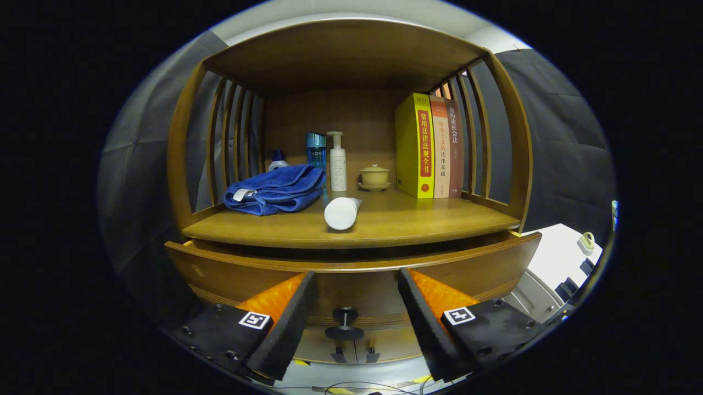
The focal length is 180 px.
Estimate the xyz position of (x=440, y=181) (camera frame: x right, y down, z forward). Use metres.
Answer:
(0.201, -0.065, 0.397)

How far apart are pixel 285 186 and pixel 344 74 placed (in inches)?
16.28

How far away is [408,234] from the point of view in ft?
0.691

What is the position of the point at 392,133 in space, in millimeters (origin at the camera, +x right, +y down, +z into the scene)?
(118, -273, 545)

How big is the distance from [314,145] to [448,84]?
465 millimetres

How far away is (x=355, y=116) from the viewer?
528 mm

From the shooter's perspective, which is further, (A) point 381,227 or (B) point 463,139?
(B) point 463,139

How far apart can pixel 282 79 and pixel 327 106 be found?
196mm

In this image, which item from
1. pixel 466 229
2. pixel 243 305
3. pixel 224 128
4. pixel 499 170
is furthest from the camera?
pixel 499 170

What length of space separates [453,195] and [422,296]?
376 mm

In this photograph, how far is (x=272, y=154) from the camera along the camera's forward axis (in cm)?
54.6

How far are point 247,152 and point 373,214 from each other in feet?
1.375

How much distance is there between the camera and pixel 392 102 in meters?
0.514

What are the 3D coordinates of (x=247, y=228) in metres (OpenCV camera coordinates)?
(-0.165, 0.041, 0.235)

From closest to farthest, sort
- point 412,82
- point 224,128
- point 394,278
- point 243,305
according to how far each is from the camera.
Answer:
point 243,305 < point 394,278 < point 224,128 < point 412,82

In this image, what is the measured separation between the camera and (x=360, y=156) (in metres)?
0.564

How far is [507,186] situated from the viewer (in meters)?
0.887

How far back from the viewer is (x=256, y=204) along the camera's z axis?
0.304 metres

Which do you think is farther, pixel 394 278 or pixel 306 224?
pixel 306 224

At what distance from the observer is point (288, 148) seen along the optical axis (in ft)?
1.806

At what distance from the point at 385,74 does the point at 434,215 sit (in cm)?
47.5

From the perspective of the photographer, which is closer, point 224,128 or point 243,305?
point 243,305

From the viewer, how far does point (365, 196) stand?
463 millimetres
